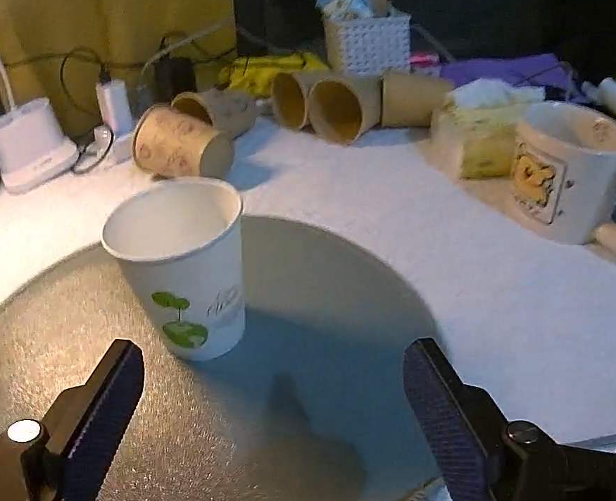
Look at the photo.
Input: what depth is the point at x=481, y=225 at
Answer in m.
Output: 0.324 meters.
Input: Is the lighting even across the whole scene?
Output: No, the left is warmer and brighter.
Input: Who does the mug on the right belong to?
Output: The photo doesn't show who owns the mug, so I can't tell.
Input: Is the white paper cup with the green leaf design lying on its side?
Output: No, it's standing upright.
